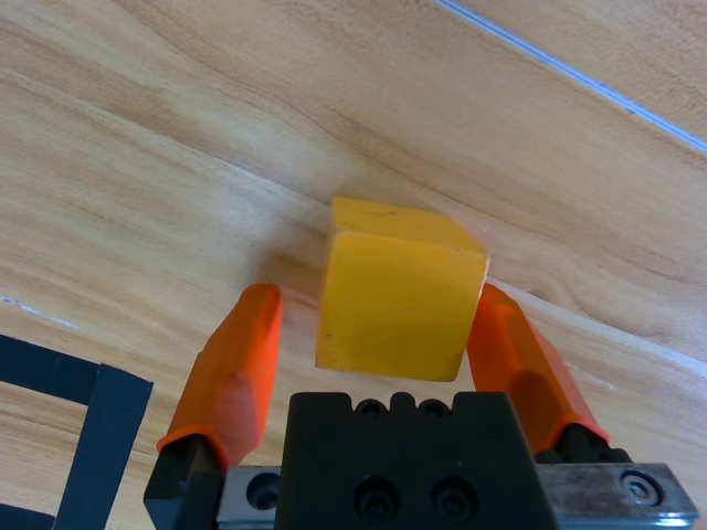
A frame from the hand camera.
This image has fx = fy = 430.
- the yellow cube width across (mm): 40
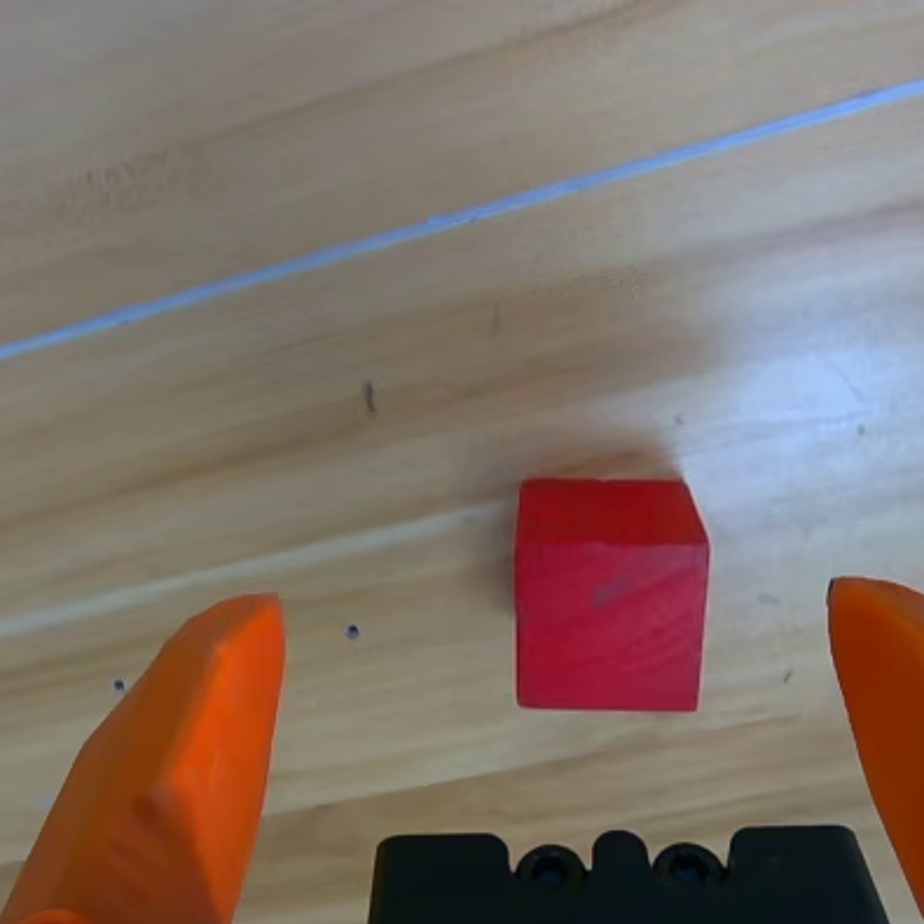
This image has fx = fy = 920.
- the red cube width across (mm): 40
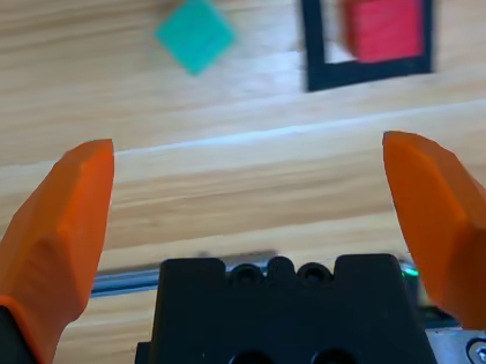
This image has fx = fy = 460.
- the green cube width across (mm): 42
